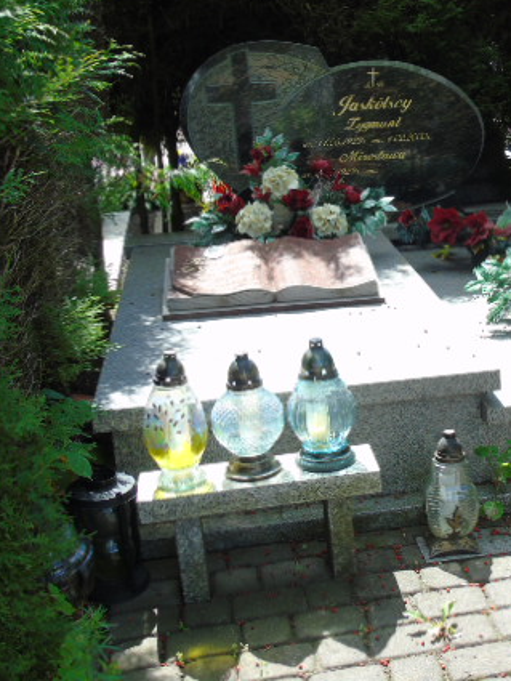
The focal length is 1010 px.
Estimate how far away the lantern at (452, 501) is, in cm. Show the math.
Endpoints: (452, 429), (452, 556)
Actual size ≈ 34.1 cm
Apparent size = 556 − 429 = 127 px
Depth = focal length × actual size / apparent size = 1010 × 34.1 / 127 = 271.2 cm
